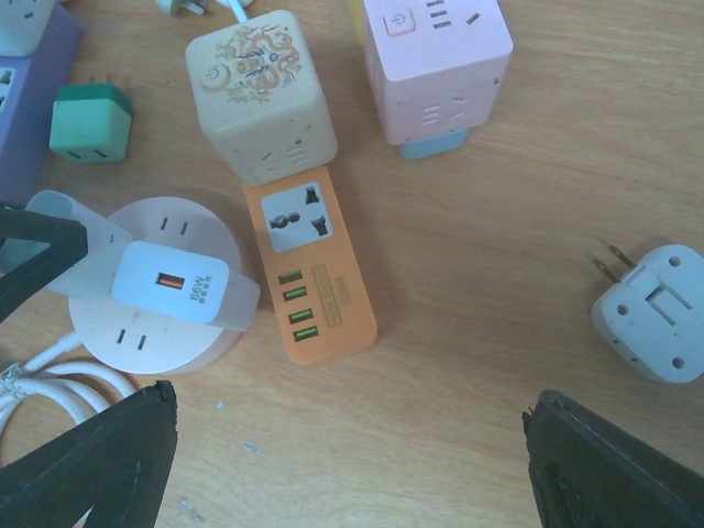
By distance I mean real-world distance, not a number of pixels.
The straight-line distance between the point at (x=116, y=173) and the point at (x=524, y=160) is 26.6 centimeters.
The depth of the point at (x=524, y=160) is 26.7 centimeters.
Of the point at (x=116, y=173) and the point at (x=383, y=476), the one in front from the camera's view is the point at (x=383, y=476).
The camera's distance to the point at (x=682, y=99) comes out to 26.9 centimeters.
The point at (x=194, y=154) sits 28.8 centimeters from the camera.
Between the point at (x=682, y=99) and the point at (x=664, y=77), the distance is 1.8 centimeters.
